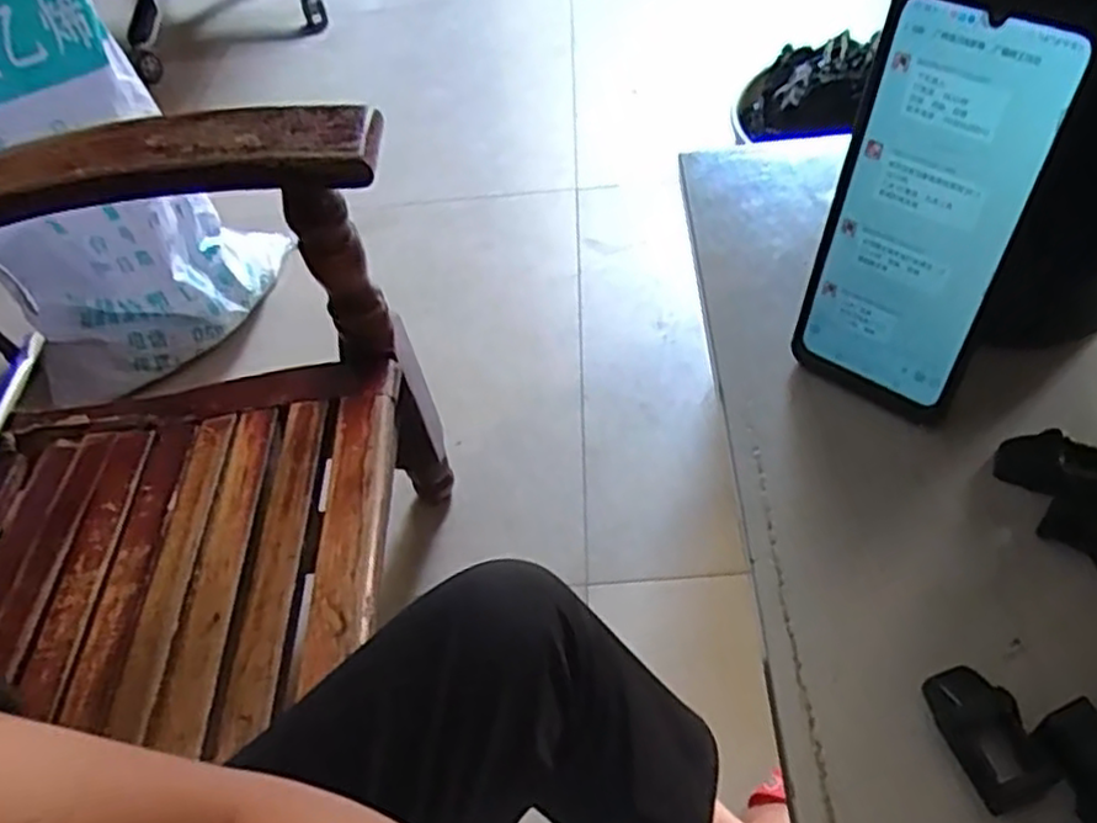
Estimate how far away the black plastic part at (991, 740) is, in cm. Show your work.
Edges: (945, 670), (1031, 804)
Real span ~ 5.6 cm
Span in the image = sqrt((1031 - 945)**2 + (804 - 670)**2) = 159 px
Focal length ~ 830 px
Depth = focal length * real span / span in the image = 830 * 5.6 / 159 = 29.2 cm
